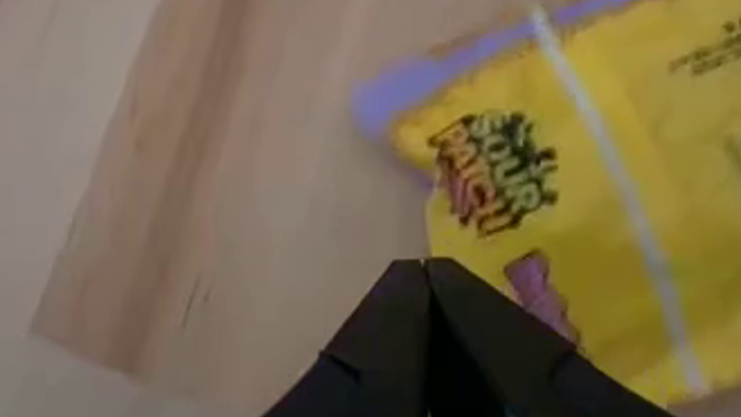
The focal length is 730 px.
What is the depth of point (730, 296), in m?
0.126
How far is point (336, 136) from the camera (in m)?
0.157
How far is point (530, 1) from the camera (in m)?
0.154
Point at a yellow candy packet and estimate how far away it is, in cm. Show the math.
Position in the image: (654, 201)
Endpoints: (543, 7), (738, 384)
Apparent size = √((738 − 543)² + (384 − 7)²) = 424 px
Actual size ≈ 7.8 cm
Depth = focal length × actual size ÷ apparent size = 730 × 7.8 ÷ 424 = 13.4 cm
